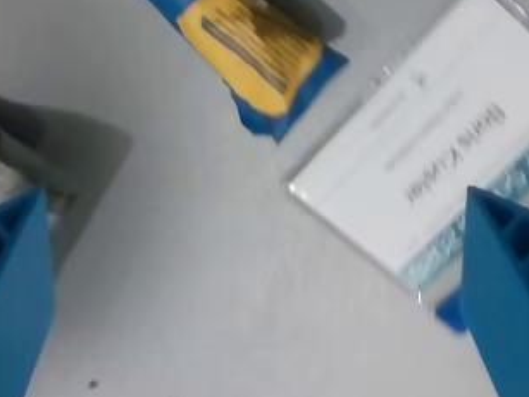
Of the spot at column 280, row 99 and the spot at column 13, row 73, the spot at column 280, row 99 is higher.
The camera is 36.7 cm above the table.
